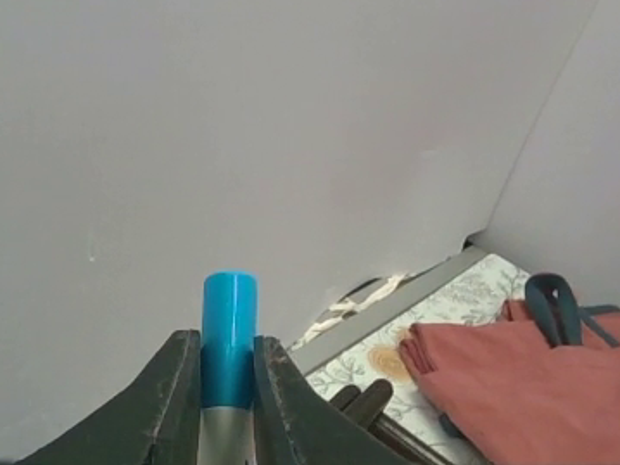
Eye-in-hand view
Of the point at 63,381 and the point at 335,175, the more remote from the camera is the point at 335,175.
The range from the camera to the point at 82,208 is 30 cm.
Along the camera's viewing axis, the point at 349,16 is 40 cm out.
